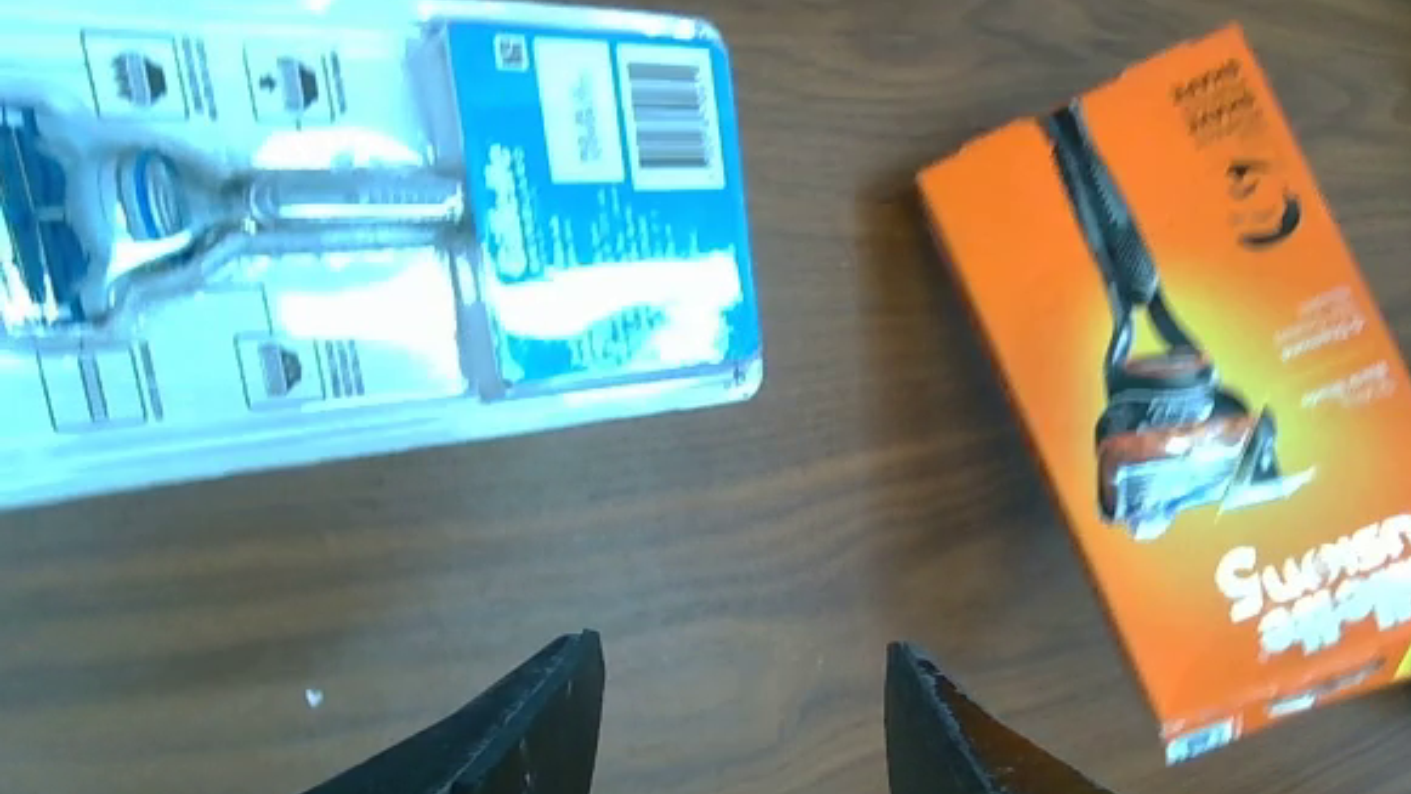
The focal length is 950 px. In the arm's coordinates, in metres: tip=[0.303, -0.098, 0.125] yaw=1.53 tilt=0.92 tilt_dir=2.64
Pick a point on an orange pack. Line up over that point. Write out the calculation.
Orange pack: at (1276, 525)
Where the gripper would land: (534, 577)
Offset right in the picture ≈ 0.182 m
Offset up in the picture ≈ 0.013 m
Picture right, in the arm's axes = (cos(yaw), sin(yaw)) = (cos(1.53), sin(1.53)) = (0.041, 0.999)
Picture up, in the arm's axes = (-sin(yaw), cos(yaw)) = (-0.999, 0.041)
Move = offset right × picture right + offset up × picture up = 0.182 × (0.041, 0.999) + 0.013 × (-0.999, 0.041) = (-0.006, 0.182) m
Goal = tip + move = (0.303, -0.098) + (-0.006, 0.182) = (0.297, 0.084) m
Distance to move = √((-0.006)² + 0.182²) = 0.182 m
Lined up before the move (within 0.02 m)? 0.182 ≥ 0.02, so no
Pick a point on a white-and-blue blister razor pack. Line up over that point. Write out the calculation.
White-and-blue blister razor pack: at (321, 222)
Where the gripper would land: (534, 577)
Offset right in the picture ≈ -0.050 m
Offset up in the picture ≈ 0.081 m
Picture right, in the arm's axes = (cos(yaw), sin(yaw)) = (cos(1.53), sin(1.53)) = (0.041, 0.999)
Picture up, in the arm's axes = (-sin(yaw), cos(yaw)) = (-0.999, 0.041)
Move = offset right × picture right + offset up × picture up = -0.050 × (0.041, 0.999) + 0.081 × (-0.999, 0.041) = (-0.083, -0.047) m
Goal = tip + move = (0.303, -0.098) + (-0.083, -0.047) = (0.220, -0.145) m
Distance to move = √((-0.083)² + (-0.047)²) = 0.095 m
Lined up before the move (within 0.02 m)? 0.095 ≥ 0.02, so no
